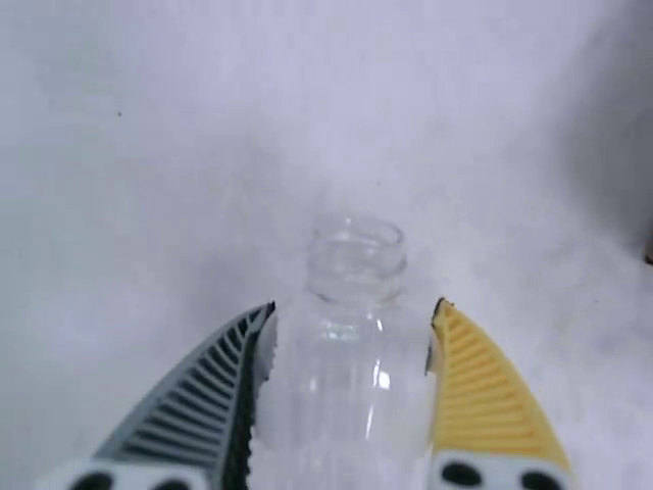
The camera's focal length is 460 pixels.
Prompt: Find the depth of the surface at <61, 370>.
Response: Close to 15.0 cm.

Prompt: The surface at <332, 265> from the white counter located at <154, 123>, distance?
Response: Just about 7.3 cm.

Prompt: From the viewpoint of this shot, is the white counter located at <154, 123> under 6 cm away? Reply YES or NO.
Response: NO

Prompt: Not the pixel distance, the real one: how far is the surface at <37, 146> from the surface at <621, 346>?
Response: My estimate is 19.6 cm.

